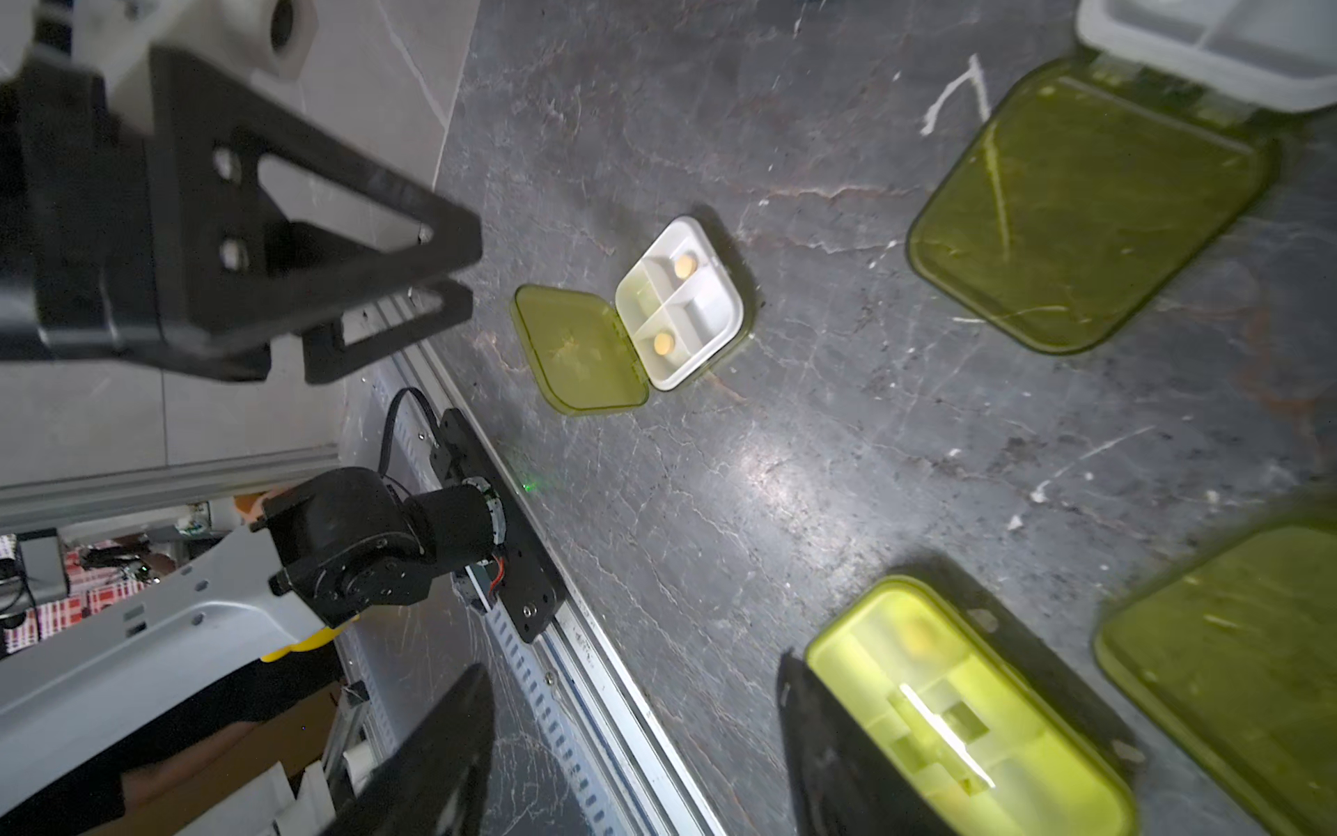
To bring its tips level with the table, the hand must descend 153 mm.
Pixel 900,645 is 17 mm above the table.
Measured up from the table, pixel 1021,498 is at 0 mm.
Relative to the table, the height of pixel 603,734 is 0 mm.
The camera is 221 mm above the table.
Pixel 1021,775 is 16 mm above the table.
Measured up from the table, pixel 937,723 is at 17 mm.
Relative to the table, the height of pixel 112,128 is 212 mm.
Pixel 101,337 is 218 mm above the table.
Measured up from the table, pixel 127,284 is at 213 mm.
